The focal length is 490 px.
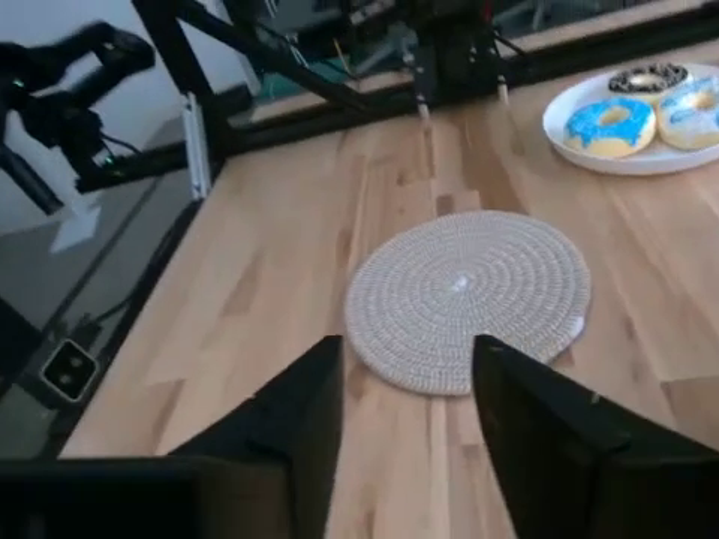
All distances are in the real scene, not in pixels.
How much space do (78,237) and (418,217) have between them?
8.907 ft

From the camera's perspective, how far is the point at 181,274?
55.1 cm

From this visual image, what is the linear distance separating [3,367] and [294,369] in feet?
7.586

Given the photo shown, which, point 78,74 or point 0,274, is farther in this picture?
point 0,274

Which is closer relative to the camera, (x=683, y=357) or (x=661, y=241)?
(x=683, y=357)

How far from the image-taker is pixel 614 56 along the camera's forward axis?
610mm

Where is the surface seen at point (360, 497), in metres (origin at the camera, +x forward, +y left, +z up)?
(0.300, -0.001, -0.142)

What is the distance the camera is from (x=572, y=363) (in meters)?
0.321

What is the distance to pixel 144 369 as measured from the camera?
45.0 cm

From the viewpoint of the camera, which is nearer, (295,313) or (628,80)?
(295,313)

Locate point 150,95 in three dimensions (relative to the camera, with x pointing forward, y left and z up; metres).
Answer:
(2.509, 1.073, 0.897)

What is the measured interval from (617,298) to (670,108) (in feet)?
0.723

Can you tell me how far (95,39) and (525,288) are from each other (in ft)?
2.867

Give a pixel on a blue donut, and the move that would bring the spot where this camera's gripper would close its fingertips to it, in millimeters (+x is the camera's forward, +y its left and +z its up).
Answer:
[611,126], offset (343, -225, 154)

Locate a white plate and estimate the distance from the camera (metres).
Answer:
[584,154], 0.455 metres

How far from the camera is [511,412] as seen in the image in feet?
0.270

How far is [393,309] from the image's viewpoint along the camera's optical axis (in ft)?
1.300

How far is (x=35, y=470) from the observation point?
0.114ft

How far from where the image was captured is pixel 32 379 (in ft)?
1.330
